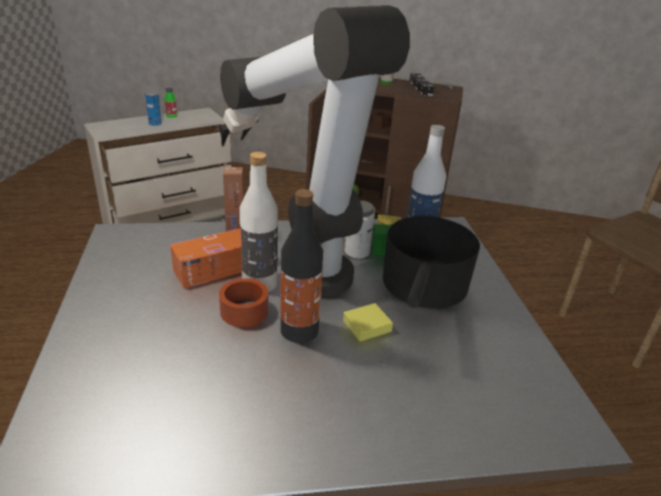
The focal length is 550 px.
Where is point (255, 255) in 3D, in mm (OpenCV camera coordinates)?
(-153, 16, 1124)

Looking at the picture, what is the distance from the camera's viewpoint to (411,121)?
2.299 metres

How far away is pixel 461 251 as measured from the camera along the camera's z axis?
1262 millimetres

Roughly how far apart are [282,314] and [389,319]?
215 mm

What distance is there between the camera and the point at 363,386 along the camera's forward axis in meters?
0.967

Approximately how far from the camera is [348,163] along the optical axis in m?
1.014

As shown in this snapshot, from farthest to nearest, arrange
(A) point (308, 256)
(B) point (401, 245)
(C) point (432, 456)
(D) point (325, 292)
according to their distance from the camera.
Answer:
(B) point (401, 245) > (D) point (325, 292) > (A) point (308, 256) > (C) point (432, 456)

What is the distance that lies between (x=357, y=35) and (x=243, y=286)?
54.9 cm

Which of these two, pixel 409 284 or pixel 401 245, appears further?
pixel 401 245

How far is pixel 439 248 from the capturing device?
1.301 meters

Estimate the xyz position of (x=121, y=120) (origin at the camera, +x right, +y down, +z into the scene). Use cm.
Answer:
(-87.2, -53.2, 229.3)

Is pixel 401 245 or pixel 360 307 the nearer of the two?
pixel 360 307

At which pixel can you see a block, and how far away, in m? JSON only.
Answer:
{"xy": [379, 239], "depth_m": 1.301}

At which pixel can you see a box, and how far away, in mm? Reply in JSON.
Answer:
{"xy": [207, 258], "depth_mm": 1167}

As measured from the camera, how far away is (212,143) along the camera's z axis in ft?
7.470

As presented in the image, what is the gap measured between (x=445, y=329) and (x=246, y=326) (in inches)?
15.74

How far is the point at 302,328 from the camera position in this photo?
1.033 m

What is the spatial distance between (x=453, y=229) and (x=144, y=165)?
1.393 m

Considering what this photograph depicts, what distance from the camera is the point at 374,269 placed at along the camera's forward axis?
1.277 meters
